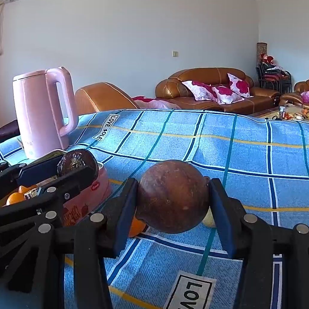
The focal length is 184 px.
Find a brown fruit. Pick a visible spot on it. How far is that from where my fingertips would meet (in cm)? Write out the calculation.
Where the fingertips would meet: pixel (173, 185), depth ≈ 12.9 cm
Brown fruit: pixel (174, 196), depth ≈ 9.7 cm
Ahead = object depth - fingertip depth = 9.7 - 12.9 = -3.2 cm
Right of the fingertips ≈ 0.0 cm
Down from the fingertips ≈ -0.2 cm
Distance = √(ahead² + right² + down²) = √((-3.2)² + 0.0² + (-0.2)²) = 3.2 cm
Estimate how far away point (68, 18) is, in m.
1.688
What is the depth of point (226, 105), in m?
2.271
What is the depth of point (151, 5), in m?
2.232
